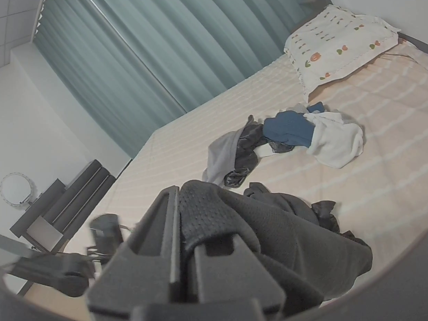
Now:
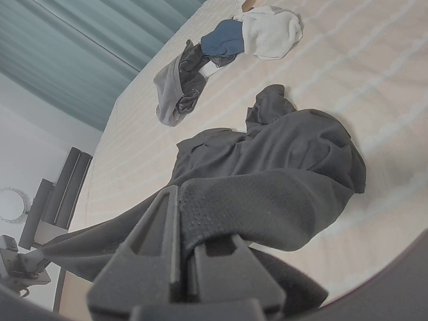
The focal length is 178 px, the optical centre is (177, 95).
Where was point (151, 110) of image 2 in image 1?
[192, 166]
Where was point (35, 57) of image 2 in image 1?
[89, 67]
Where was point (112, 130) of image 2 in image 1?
[144, 163]
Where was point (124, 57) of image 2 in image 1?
[172, 94]
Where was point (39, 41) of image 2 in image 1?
[97, 55]
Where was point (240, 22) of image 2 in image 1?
[310, 125]
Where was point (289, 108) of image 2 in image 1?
[334, 224]
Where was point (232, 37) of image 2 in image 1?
[298, 134]
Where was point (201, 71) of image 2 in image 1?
[256, 151]
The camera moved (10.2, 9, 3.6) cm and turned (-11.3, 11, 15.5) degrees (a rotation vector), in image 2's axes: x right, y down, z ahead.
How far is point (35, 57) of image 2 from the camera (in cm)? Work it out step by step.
Same point in image 1: (89, 67)
Lens distortion: too large to triangulate
Estimated depth ≈ 194.6 cm
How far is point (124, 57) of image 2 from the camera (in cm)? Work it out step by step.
Same point in image 1: (172, 94)
Lens distortion: small
Without the rotation = (172, 94) rotated by (11.3, -11, -15.5) degrees = (132, 64)
Shift in x = 132 − 124 = 8 px, too small to triangulate
Estimated depth ≈ 189.6 cm
